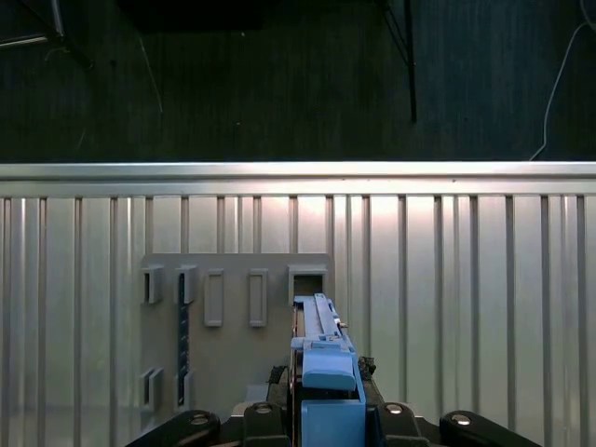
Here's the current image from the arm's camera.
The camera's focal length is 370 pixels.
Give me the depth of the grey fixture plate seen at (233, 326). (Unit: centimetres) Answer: 39.0
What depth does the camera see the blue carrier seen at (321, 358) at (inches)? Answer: 5.0
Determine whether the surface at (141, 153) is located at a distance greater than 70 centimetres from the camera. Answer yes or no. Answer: yes
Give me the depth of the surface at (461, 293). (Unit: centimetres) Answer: 40.2
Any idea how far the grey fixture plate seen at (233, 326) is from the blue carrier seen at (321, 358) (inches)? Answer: 11.0
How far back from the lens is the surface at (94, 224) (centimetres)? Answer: 40.2
